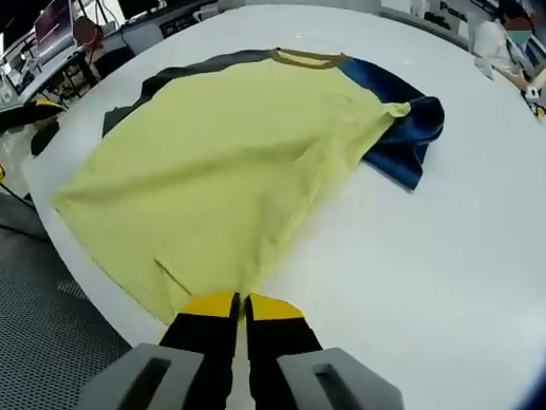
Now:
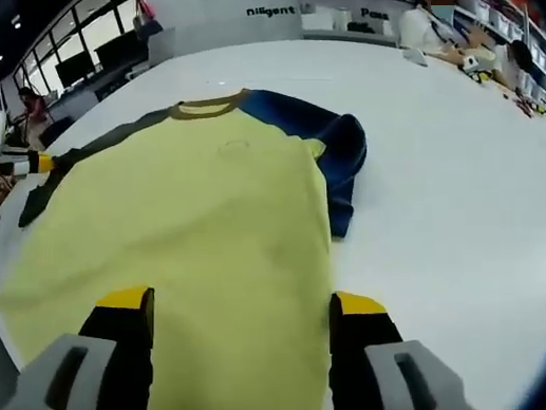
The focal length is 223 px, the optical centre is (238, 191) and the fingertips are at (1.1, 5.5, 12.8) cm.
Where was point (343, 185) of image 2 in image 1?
[419, 146]
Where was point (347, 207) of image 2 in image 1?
[419, 168]
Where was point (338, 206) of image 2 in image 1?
[414, 163]
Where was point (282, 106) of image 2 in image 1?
[378, 77]
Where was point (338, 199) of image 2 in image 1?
[415, 156]
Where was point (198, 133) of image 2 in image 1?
[297, 78]
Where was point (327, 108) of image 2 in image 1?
[416, 88]
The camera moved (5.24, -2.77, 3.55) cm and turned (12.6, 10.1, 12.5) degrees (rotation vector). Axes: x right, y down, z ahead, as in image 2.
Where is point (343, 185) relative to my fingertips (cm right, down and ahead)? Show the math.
Same point in image 1: (419, 146)
Lens distortion: too large to triangulate
Depth by eye ≈ 16.1 cm
Right of the camera ≈ 8.3 cm
Down from the camera ≈ -0.5 cm
Offset = (right, down, depth) − fingertips = (8.3, -0.5, 16.1) − (1.1, 5.5, 12.8) = (7.2, -6.0, 3.3) cm
Between the fingers? no
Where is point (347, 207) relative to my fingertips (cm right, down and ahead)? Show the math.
Same point in image 1: (419, 168)
Lens distortion: too large to triangulate
Depth by eye ≈ 14.7 cm
Right of the camera ≈ 7.9 cm
Down from the camera ≈ 1.2 cm
Offset = (right, down, depth) − fingertips = (7.9, 1.2, 14.7) − (1.1, 5.5, 12.8) = (6.8, -4.3, 1.9) cm
Between the fingers? no
